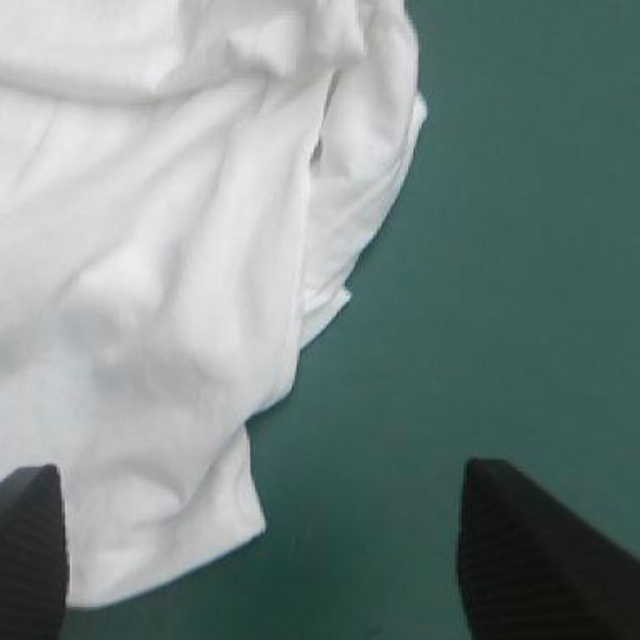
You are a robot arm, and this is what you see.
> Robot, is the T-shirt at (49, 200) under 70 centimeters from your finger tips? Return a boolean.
true
